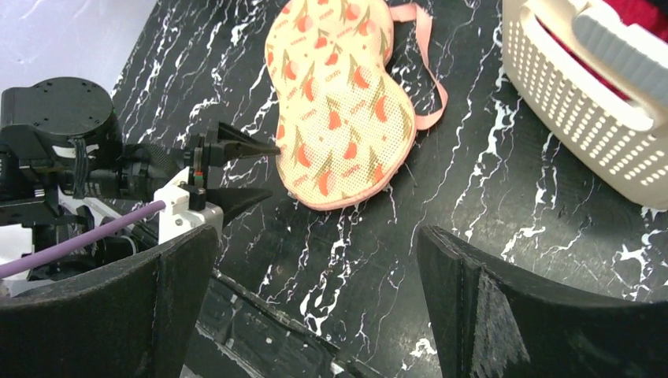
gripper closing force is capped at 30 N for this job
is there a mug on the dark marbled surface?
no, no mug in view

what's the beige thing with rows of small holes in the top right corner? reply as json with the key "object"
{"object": "plastic basket"}

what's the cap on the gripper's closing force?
the closing force is capped at 30 N.

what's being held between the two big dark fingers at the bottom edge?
nothing, they're empty

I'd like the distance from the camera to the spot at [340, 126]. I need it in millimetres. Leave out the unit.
400

